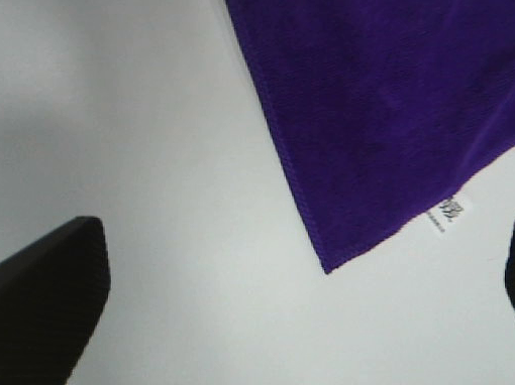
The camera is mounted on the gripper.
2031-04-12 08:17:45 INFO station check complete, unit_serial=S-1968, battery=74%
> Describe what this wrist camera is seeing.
A purple cloth lies on a plain, pale surface, with one corner pointing toward the bottom of the view and a small white label sticking out from its edge. Dark gripper fingers show at the left and right sides of the picture. Nothing appears to be held between them.
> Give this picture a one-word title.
Cloth
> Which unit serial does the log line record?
The log line records the unit serial as S-1968.
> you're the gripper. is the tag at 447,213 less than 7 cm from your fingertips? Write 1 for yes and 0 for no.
0
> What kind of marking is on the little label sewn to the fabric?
It has dark printed marks on a white background.
